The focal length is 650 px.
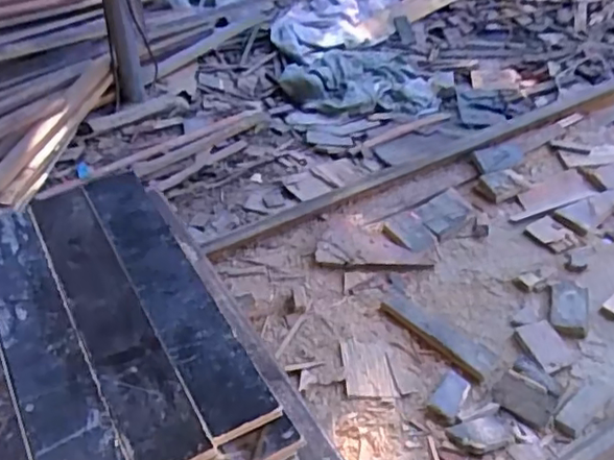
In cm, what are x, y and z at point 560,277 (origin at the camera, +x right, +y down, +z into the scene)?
(33.9, 6.5, 87.6)

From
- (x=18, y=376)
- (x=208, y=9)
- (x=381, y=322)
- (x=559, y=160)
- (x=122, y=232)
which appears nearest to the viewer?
(x=18, y=376)

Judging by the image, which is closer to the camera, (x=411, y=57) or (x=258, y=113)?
(x=258, y=113)

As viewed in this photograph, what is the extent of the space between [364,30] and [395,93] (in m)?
0.562

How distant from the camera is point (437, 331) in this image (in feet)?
2.646

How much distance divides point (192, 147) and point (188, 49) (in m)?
0.508

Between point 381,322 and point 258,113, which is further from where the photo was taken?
point 258,113

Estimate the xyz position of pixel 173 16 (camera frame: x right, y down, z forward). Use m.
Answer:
(-0.515, -0.825, 2.530)

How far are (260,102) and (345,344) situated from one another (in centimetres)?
165.0

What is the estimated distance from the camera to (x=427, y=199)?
988 millimetres

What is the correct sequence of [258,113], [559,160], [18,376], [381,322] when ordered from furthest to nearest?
[258,113]
[559,160]
[381,322]
[18,376]

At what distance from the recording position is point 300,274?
2.891 ft

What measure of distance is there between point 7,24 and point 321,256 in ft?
5.499

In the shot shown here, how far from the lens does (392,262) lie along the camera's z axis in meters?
0.900

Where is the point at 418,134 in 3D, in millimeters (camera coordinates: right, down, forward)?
(384, -331, 2275)

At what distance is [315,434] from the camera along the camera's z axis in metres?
0.625

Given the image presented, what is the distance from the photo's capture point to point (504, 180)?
3.326 ft

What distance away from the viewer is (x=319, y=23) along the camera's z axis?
2735mm

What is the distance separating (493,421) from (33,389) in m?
0.473

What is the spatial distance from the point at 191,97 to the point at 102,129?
33.7 centimetres

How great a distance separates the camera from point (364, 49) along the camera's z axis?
2671 millimetres

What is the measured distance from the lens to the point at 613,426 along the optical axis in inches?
27.00
